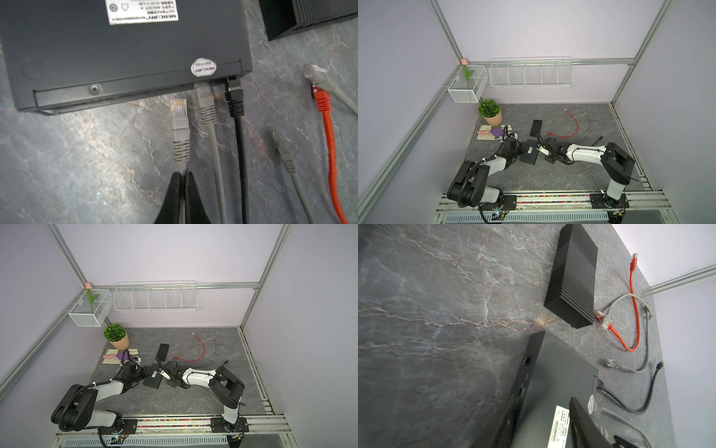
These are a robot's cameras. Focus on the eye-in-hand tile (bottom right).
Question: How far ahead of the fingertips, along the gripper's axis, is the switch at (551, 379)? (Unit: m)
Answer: About 0.025 m.

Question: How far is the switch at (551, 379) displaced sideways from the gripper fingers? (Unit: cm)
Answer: Close to 1.3 cm right.

